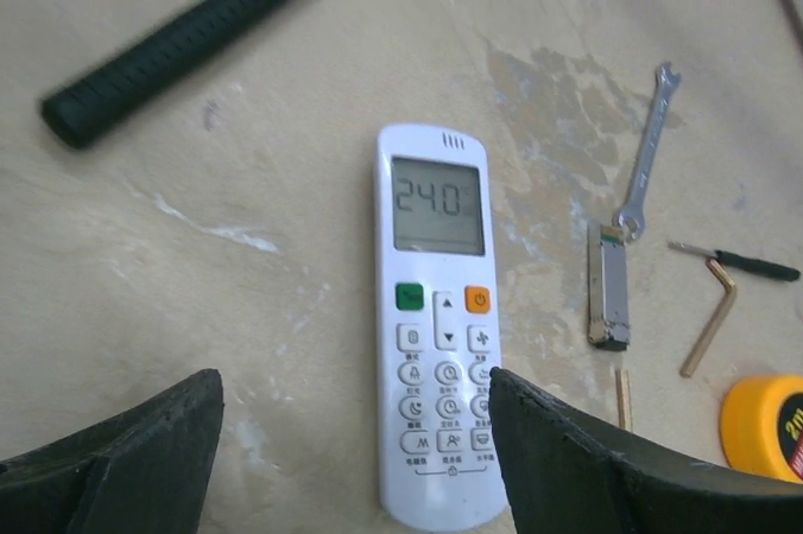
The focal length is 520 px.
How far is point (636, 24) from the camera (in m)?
0.275
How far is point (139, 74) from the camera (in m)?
0.172
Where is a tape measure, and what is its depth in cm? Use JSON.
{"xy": [788, 432], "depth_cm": 22.2}
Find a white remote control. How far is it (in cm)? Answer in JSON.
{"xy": [438, 320], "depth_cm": 18.0}
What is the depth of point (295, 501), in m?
0.175
